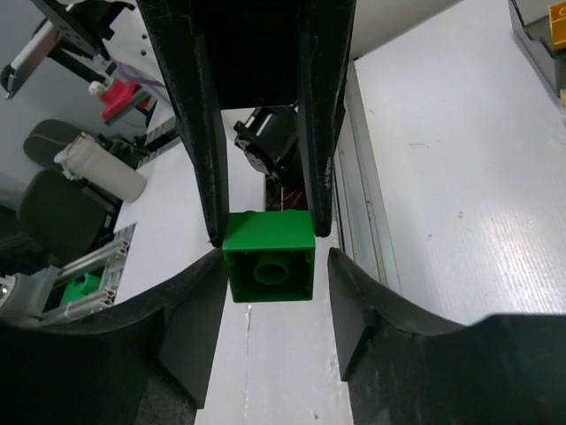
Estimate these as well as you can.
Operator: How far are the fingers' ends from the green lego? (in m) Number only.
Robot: 0.025
